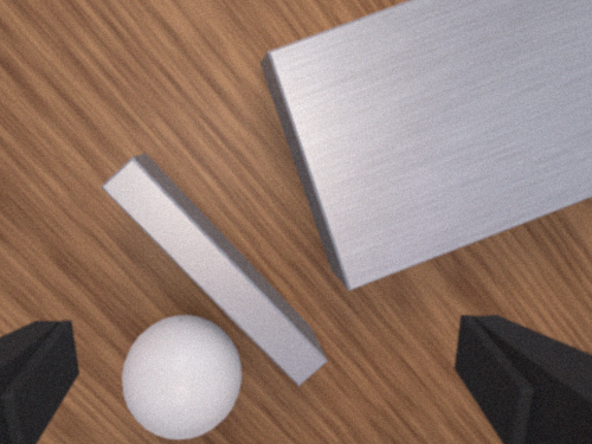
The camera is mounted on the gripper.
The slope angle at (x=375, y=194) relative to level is 0 degrees.
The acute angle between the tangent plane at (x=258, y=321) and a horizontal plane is 0 degrees.
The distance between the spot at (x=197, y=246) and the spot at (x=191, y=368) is 4 cm.
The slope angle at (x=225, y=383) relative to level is 48 degrees.
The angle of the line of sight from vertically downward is 14 degrees.
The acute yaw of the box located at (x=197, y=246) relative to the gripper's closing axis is 49 degrees.
